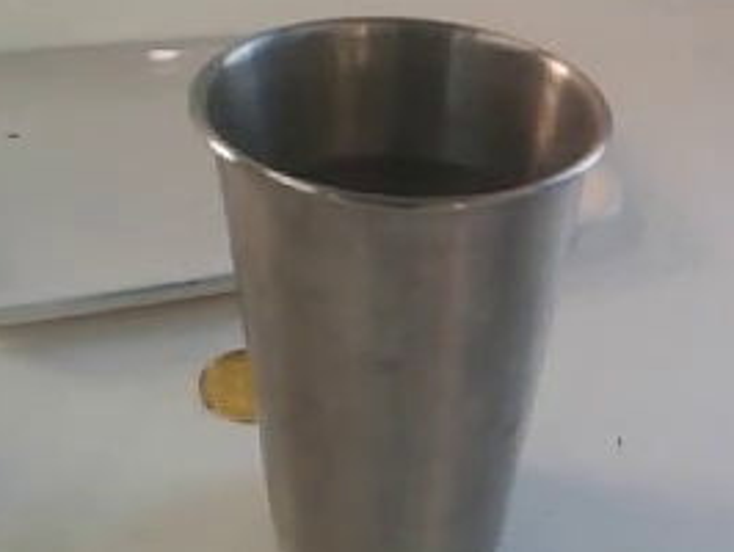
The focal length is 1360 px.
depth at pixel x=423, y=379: 29 cm
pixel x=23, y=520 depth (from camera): 37 cm
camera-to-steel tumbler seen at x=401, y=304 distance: 27 cm
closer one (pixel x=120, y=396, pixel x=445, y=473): Pixel x=445, y=473
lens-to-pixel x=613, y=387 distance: 42 cm
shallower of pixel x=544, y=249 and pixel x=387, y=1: Pixel x=544, y=249
